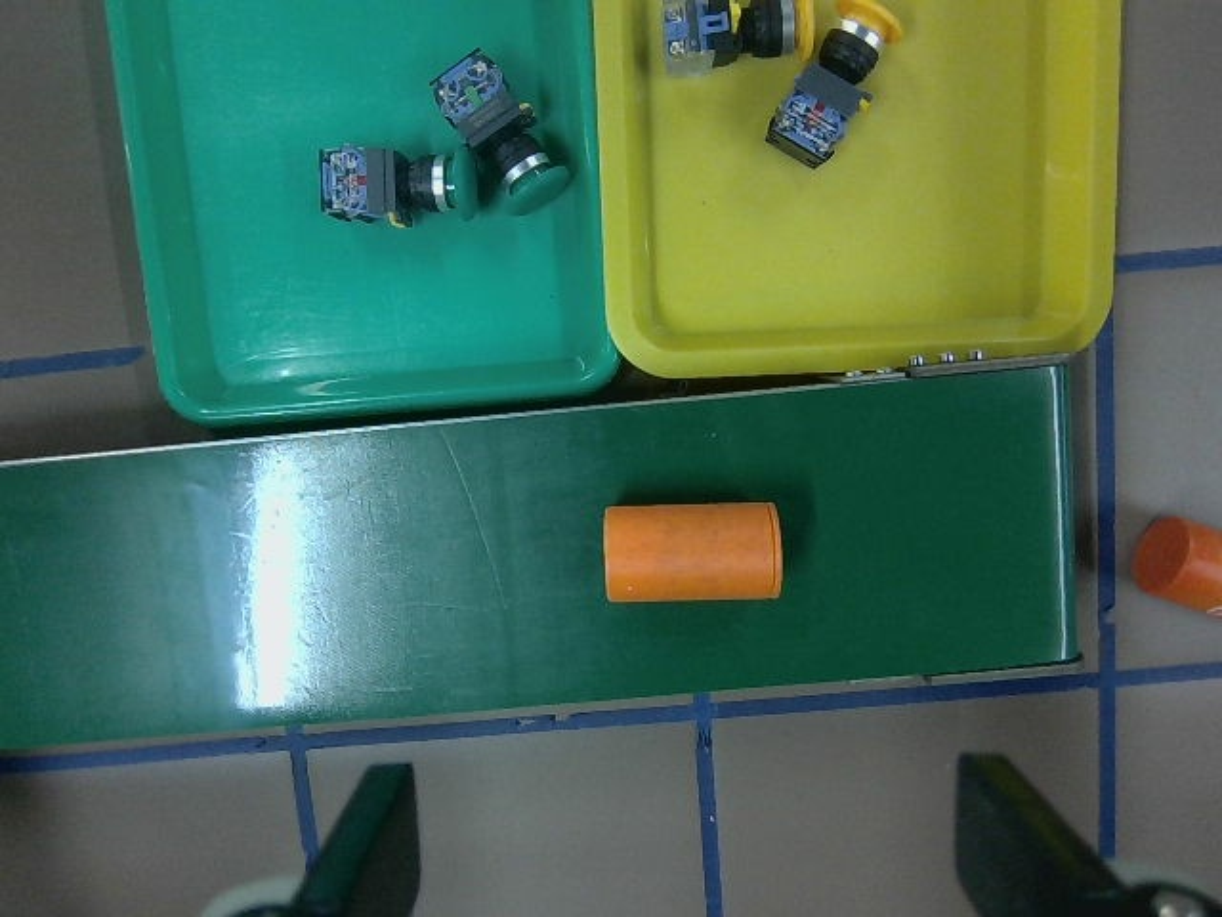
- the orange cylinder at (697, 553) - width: 45 mm
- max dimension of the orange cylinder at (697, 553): 82 mm
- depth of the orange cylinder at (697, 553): 411 mm
